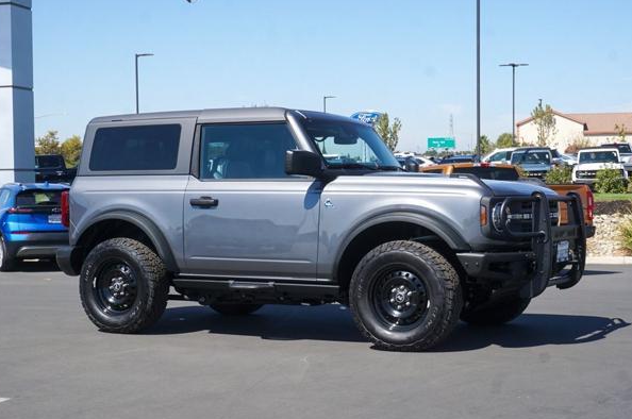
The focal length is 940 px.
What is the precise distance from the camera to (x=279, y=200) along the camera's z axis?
839 centimetres

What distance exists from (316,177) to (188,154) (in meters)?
1.48

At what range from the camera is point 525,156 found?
134 ft

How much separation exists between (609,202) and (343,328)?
43.7ft

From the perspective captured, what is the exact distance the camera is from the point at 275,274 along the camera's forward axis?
8.44 meters

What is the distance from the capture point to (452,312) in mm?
7672

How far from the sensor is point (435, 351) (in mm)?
7948

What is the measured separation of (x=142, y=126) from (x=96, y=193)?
2.66ft

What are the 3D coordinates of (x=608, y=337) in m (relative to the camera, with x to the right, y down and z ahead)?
(2.69, 1.18, 8.64)

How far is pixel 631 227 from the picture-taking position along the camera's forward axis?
17.8 meters

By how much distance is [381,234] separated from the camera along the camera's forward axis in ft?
27.4

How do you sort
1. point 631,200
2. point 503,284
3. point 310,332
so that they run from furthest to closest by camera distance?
point 631,200 → point 310,332 → point 503,284

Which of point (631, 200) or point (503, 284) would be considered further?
point (631, 200)

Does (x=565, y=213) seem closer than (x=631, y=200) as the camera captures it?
Yes

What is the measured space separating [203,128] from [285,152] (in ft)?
3.14

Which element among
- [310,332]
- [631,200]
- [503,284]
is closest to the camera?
[503,284]

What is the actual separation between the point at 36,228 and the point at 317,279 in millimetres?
9092

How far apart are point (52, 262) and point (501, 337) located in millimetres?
11226

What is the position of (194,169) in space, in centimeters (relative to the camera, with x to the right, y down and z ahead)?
(-116, -38, 894)

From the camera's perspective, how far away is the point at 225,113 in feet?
29.3

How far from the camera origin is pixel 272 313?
420 inches

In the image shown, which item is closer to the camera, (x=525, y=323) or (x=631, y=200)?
(x=525, y=323)

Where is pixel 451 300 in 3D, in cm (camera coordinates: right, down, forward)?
(111, 74, 764)
